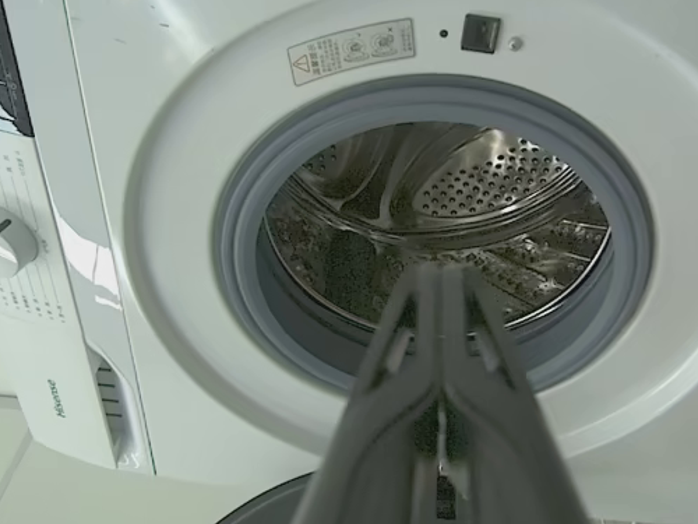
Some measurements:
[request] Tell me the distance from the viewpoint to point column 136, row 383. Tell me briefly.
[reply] 0.640 metres.
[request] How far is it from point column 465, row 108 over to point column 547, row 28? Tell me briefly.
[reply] Best guess: 0.073 metres.
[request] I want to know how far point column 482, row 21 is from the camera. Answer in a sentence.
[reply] That's 0.411 metres.
